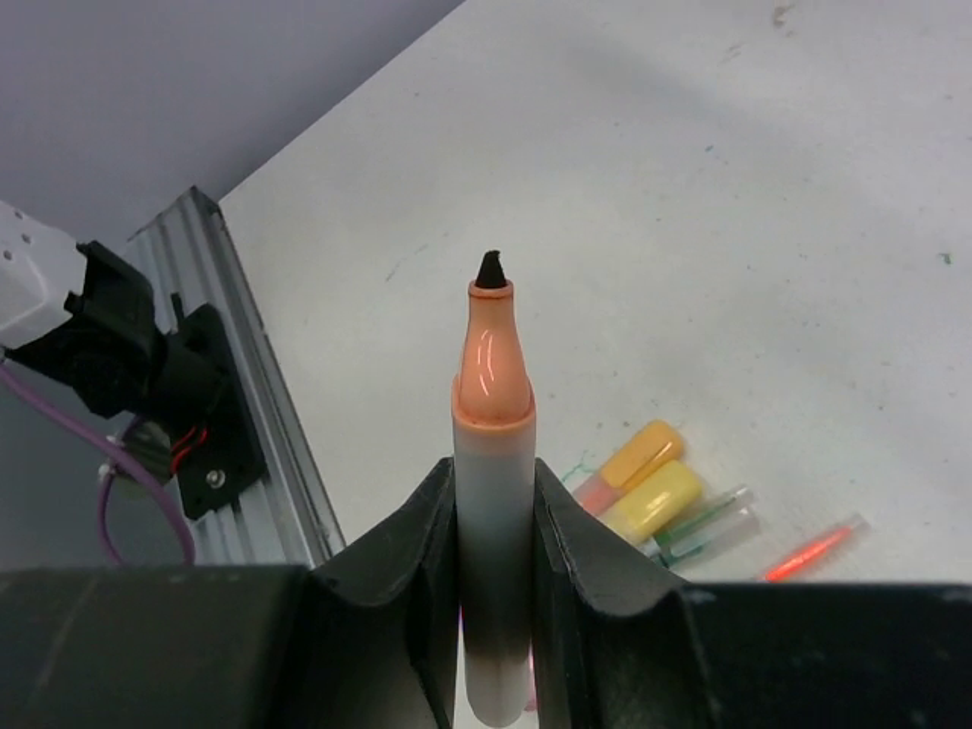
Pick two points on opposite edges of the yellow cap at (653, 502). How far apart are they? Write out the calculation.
Actual size ~ 2.1 cm
Edges: (640, 486), (668, 520)
Size in pixels = sqrt((668 - 640)**2 + (520 - 486)**2) = 44 px
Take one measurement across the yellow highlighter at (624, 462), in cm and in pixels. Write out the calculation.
Actual size ~ 2.0 cm
Edges: (615, 452), (641, 482)
Size in pixels = sqrt((641 - 615)**2 + (482 - 452)**2) = 40 px
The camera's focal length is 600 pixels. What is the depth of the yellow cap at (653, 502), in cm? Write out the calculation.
Depth = focal length * actual size / size in pixels = 600 * 2.1 / 44 = 28.6 cm
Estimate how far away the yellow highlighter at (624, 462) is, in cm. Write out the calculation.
Depth = focal length * actual size / size in pixels = 600 * 2.0 / 40 = 30.0 cm
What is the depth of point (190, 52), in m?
0.568
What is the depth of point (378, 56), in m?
0.651
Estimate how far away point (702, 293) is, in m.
0.358
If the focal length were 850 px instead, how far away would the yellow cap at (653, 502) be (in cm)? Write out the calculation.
Depth = focal length * actual size / size in pixels = 850 * 2.1 / 44 = 40.6 cm
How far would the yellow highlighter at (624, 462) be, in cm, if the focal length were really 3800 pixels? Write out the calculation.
Depth = focal length * actual size / size in pixels = 3800 * 2.0 / 40 = 190.0 cm
